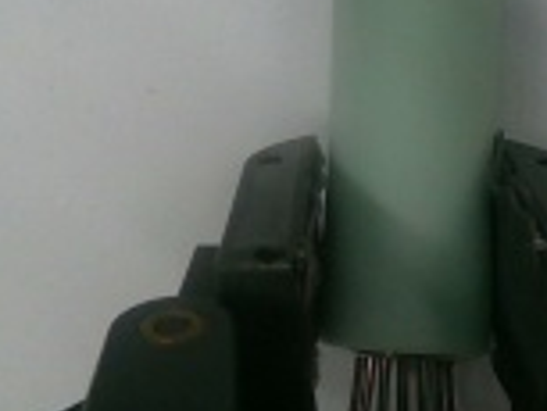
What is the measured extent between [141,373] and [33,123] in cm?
7.4

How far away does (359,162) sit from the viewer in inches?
3.58

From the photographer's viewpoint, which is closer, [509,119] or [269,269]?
[269,269]

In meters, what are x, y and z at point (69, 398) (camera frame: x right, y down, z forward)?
(-0.031, 0.030, 0.124)

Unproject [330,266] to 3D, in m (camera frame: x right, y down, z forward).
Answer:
(0.007, 0.007, 0.093)

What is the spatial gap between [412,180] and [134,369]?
3.9cm

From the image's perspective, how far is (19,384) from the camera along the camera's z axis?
0.412 feet

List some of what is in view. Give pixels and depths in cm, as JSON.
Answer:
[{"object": "green whisk handle", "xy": [416, 12], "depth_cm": 8.7}]

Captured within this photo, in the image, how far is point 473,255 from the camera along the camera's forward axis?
8.9 cm

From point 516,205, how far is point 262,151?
0.041 m

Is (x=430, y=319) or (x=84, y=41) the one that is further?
(x=84, y=41)

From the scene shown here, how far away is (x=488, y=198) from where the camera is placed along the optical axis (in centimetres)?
9.1

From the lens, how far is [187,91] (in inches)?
4.89

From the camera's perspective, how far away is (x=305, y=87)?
0.395ft

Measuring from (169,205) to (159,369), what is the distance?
58 mm

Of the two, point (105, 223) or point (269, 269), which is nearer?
point (269, 269)

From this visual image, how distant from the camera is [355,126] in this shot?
0.091 meters

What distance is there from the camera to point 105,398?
2.51 inches
